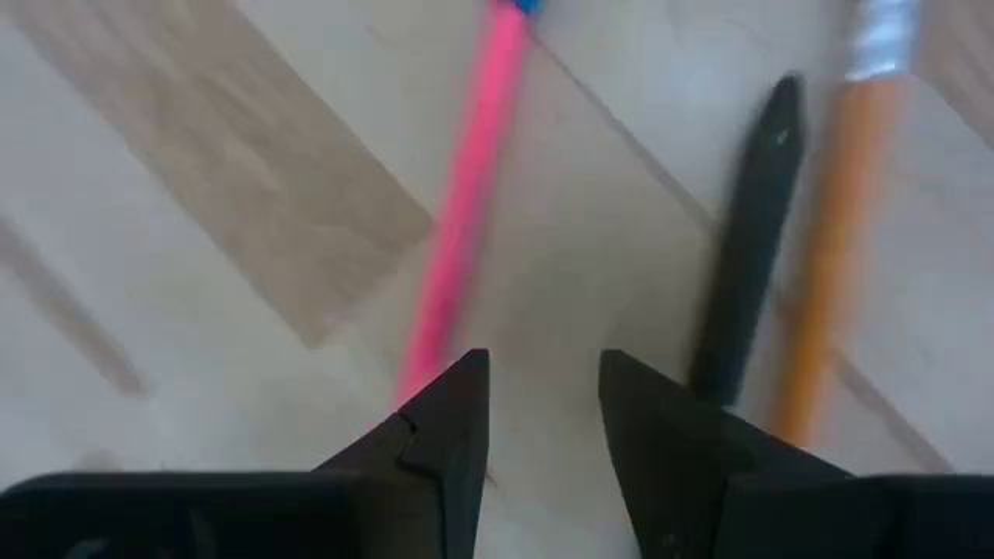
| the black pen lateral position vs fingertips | right by 4 centimetres |
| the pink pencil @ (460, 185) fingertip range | 4 centimetres |
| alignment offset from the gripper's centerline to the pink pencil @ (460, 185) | left by 2 centimetres / up by 4 centimetres |
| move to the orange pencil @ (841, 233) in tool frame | right by 6 centimetres / up by 3 centimetres / forward by 0 centimetres |
